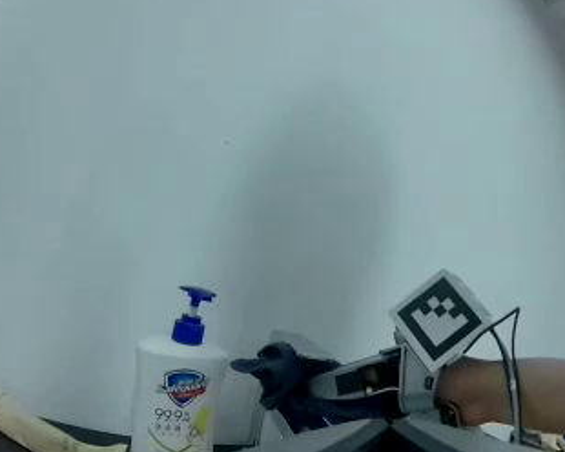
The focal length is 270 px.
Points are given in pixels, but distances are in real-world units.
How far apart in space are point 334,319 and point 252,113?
316mm

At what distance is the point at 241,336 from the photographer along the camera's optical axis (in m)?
0.358

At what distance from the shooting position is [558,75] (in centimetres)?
79.1

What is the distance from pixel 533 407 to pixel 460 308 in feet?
0.358

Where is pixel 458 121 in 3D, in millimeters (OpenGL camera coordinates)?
(361, 249, -512)

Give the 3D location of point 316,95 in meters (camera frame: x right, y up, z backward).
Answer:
(0.042, 0.200, -0.418)

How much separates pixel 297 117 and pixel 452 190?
0.336m

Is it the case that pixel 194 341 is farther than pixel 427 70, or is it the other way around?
pixel 427 70

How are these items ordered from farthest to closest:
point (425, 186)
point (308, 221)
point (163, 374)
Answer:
point (425, 186)
point (308, 221)
point (163, 374)

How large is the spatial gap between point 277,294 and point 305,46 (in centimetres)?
38.0

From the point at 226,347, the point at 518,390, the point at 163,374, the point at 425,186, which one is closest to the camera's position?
the point at 518,390

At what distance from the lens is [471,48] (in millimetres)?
560

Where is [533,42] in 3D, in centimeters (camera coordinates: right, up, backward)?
(89.1, 81.2, -72.4)

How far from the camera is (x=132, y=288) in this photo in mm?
329

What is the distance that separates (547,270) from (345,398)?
2.986ft

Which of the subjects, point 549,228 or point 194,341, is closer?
point 194,341

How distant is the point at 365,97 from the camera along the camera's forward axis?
1.455ft

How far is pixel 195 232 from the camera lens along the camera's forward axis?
357 millimetres

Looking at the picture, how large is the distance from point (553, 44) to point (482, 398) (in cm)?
165.0

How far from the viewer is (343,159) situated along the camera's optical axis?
1.383 ft

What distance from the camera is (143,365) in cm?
24.5

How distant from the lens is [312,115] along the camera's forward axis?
41.4 centimetres

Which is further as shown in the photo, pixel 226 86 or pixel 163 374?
pixel 226 86
